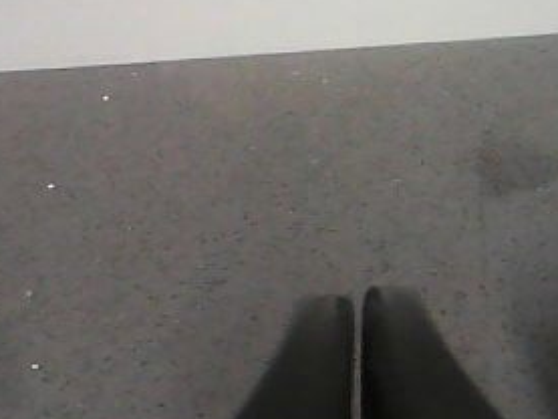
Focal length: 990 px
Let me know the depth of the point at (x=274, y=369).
Depth: 10 centimeters.
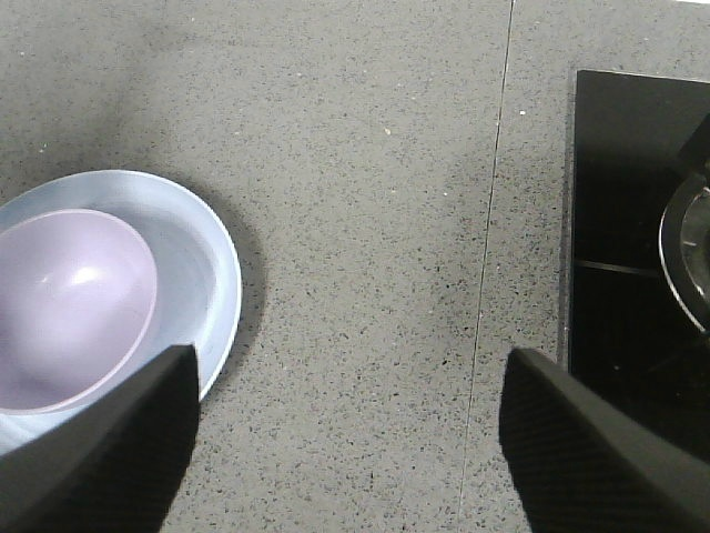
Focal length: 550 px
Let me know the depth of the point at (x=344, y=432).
Depth: 35 centimeters.
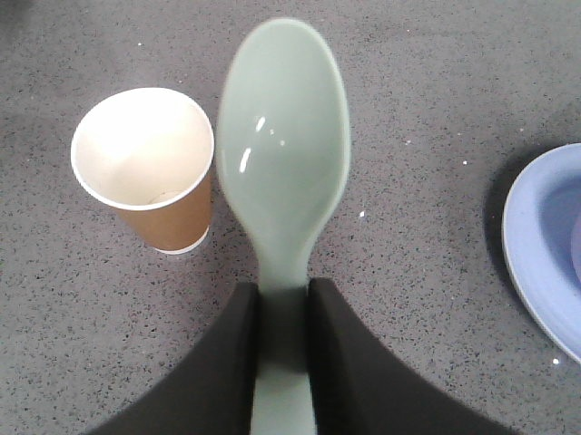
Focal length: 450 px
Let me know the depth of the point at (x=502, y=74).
Depth: 49 centimeters.
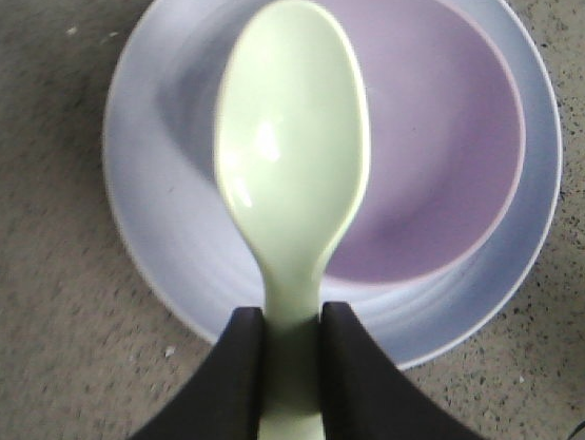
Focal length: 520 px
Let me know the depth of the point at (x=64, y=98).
Depth: 27 centimeters.
